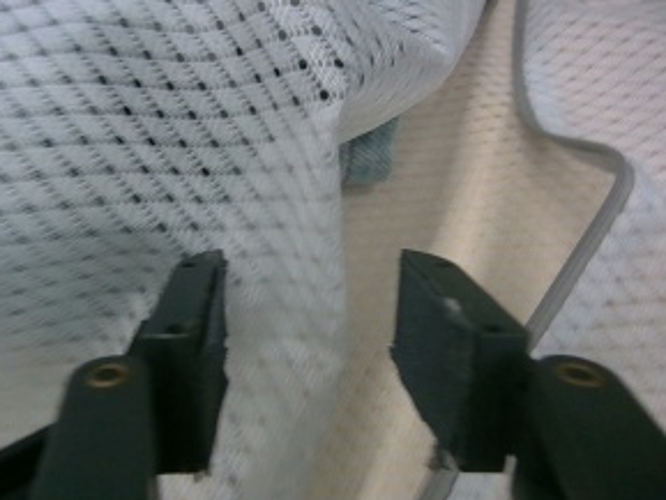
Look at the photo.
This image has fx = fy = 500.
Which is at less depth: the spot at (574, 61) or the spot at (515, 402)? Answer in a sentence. Of the spot at (574, 61) and the spot at (515, 402), the lower depth value goes to the spot at (515, 402).
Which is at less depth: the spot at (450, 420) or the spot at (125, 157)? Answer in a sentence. Of the spot at (450, 420) and the spot at (125, 157), the lower depth value goes to the spot at (450, 420).
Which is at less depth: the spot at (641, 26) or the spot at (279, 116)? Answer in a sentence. Of the spot at (641, 26) and the spot at (279, 116), the lower depth value goes to the spot at (279, 116).
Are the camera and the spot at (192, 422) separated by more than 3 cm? yep
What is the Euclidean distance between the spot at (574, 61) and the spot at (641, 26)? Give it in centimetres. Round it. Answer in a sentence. The spot at (574, 61) and the spot at (641, 26) are 3 cm apart.
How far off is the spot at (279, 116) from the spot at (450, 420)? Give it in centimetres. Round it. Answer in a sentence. The spot at (279, 116) lies at a distance from the spot at (450, 420) of about 8 cm.
